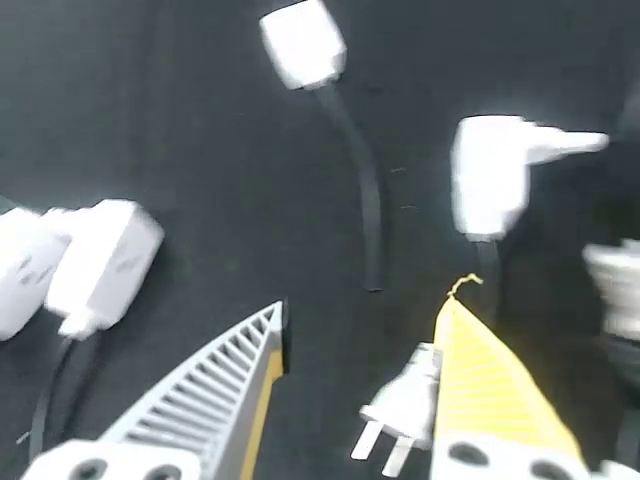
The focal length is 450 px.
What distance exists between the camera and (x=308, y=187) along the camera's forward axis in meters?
0.236

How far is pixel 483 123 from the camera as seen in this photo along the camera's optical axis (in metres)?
0.212

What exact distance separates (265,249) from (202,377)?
129mm

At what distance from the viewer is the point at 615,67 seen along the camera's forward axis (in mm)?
256

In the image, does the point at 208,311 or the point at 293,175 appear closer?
the point at 208,311

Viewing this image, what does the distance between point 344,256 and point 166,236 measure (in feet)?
0.296

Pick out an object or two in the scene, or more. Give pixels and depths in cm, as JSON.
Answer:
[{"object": "loose plug", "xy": [400, 415], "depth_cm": 17.2}]

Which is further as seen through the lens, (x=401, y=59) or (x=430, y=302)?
(x=401, y=59)

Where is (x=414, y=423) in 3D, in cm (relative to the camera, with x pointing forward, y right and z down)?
(17.0, 3.9, 7.1)

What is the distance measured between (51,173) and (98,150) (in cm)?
2.8

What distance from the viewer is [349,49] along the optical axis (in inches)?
10.97

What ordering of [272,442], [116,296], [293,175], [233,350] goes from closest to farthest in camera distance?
[233,350]
[272,442]
[116,296]
[293,175]

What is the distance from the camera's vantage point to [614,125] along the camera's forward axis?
0.780 feet

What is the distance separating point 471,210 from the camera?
205mm

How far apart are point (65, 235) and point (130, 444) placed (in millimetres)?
170

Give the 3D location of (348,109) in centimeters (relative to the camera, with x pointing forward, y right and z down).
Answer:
(25.8, 2.2, -7.0)

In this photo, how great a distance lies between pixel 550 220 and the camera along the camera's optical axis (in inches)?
8.52

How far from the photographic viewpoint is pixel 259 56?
0.926 feet
